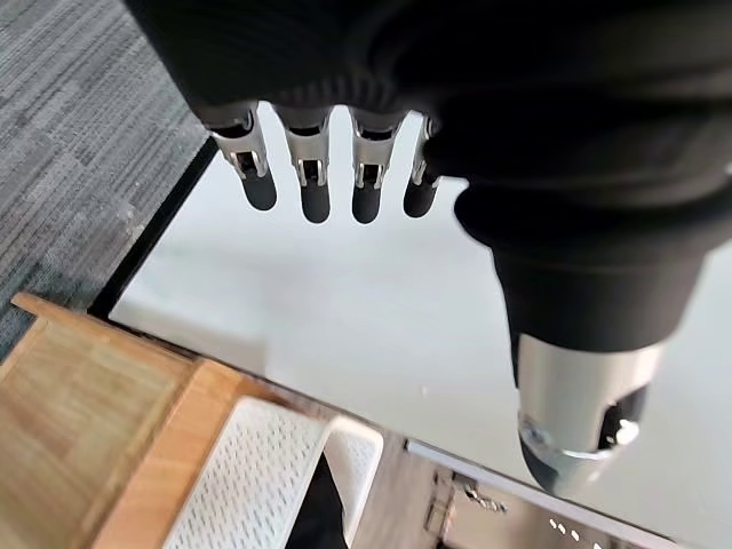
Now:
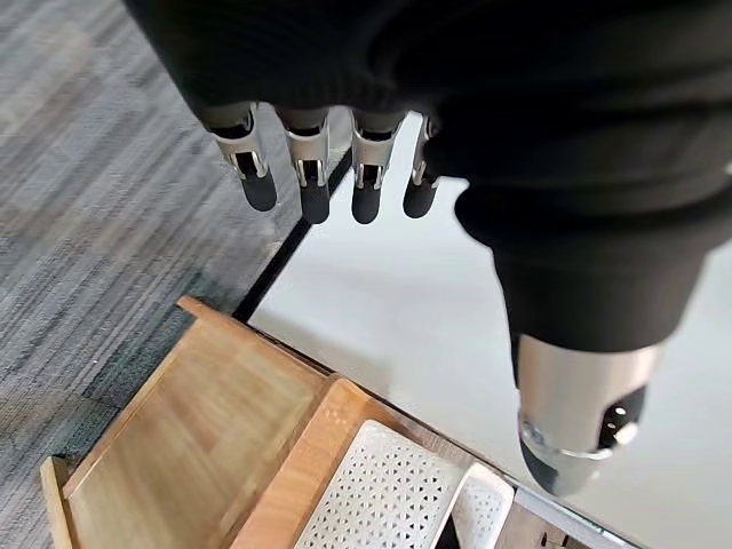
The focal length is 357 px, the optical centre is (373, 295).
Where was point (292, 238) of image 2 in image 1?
[156, 221]
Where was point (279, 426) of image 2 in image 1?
[142, 418]
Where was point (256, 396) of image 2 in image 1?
[115, 392]
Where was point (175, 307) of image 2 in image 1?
[9, 306]
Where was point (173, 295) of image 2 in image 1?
[5, 293]
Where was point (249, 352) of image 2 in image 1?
[105, 348]
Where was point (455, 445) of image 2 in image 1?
[333, 409]
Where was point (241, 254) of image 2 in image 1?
[92, 241]
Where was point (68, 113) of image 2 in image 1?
out of view
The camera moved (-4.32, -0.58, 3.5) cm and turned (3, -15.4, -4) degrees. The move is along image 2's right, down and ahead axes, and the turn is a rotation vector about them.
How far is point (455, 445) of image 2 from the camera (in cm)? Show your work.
In image 1: (333, 409)
Lens distortion: small
Without the rotation = (333, 409) rotated by (-3, 15.4, 4) degrees = (421, 431)
Disparity in x = 421 − 455 = -34 px
Pixels from centre = 421 − 373 = 48 px
Depth = (focal length × move right − pixels from centre × move ahead) / disparity = (357 × (-4.32) − 48 × 3.5) / (-34) = (-1542.24 − 168) / (-34) = -1710.24 / (-34) = 50.3 cm
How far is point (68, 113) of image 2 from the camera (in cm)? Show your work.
In image 1: out of view, so can't triangulate
Estimated depth ≈ 56.5 cm
